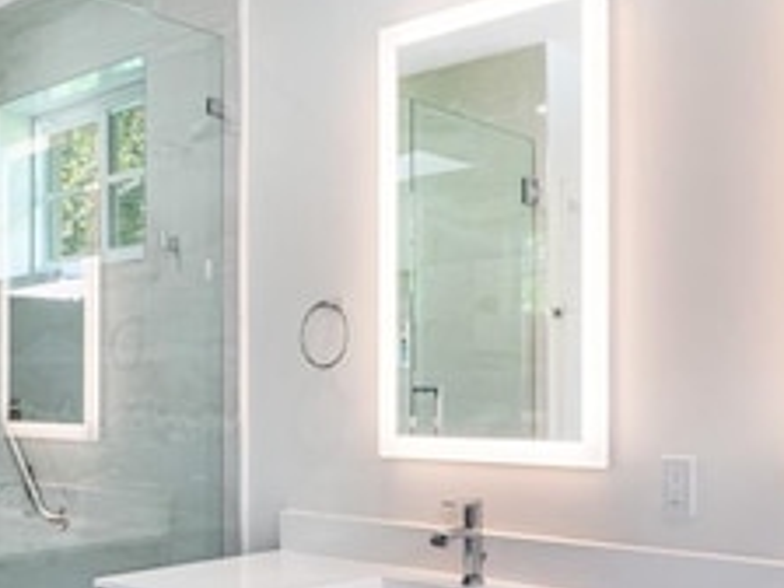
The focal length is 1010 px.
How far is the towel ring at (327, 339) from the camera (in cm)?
264.5
